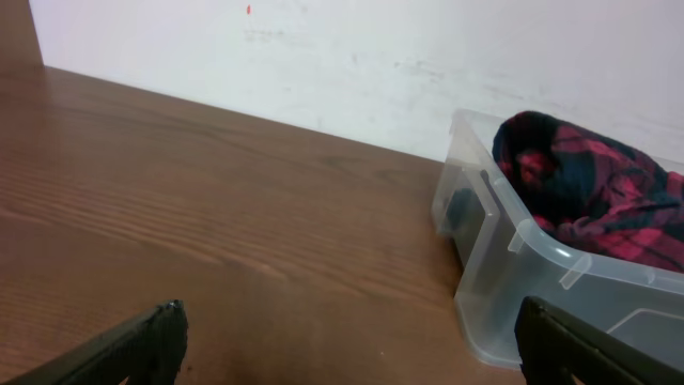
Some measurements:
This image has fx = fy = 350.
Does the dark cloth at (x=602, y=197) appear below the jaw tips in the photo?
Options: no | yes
no
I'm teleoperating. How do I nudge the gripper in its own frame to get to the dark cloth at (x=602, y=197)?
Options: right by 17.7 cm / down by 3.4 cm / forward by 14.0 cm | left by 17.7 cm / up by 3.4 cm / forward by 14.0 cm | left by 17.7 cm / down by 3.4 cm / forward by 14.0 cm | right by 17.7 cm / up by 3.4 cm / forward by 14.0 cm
right by 17.7 cm / down by 3.4 cm / forward by 14.0 cm
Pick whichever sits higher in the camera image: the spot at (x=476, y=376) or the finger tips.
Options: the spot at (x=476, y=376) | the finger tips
the finger tips
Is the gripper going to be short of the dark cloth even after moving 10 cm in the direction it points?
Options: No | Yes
Yes
